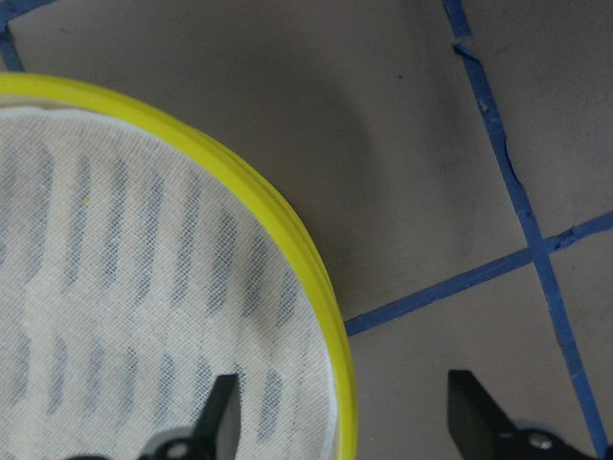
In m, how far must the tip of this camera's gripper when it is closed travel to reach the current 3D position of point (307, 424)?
0.030

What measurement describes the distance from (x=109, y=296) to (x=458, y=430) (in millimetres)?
135

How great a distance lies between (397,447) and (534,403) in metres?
0.092

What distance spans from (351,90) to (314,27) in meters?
0.041

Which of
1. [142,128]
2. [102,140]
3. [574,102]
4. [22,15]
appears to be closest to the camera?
[142,128]

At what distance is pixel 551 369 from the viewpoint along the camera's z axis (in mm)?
280

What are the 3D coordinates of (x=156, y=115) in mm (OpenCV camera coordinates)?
(-46, -35, 135)

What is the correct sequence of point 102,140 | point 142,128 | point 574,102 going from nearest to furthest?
point 142,128 < point 102,140 < point 574,102

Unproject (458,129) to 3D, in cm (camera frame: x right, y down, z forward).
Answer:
(8.8, -5.9, 26.3)

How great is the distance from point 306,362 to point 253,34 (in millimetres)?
182

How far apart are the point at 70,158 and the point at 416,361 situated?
21.8cm

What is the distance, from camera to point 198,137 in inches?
5.41

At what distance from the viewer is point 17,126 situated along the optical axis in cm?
16.0

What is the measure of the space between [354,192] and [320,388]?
0.124 m

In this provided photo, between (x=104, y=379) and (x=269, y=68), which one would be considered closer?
(x=104, y=379)

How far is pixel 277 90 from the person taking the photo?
0.255m

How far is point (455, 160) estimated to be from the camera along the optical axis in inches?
10.41

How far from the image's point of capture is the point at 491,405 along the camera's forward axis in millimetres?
124

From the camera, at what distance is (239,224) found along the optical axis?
6.79 inches

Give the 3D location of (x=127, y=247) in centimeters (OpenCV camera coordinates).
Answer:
(-7.0, 0.7, 17.2)

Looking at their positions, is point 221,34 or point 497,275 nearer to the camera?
point 221,34

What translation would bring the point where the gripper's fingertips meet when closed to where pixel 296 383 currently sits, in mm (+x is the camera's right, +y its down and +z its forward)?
(-17, 4, 19)

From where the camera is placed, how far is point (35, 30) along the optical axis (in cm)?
24.4

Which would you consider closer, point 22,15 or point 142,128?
point 142,128

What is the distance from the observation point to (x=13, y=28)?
0.243 metres

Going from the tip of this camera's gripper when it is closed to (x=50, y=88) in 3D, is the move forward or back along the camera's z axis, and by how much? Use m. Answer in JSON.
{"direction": "back", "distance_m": 0.026}

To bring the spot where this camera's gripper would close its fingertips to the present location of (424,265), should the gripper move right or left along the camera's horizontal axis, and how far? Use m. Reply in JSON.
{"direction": "right", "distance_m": 0.058}
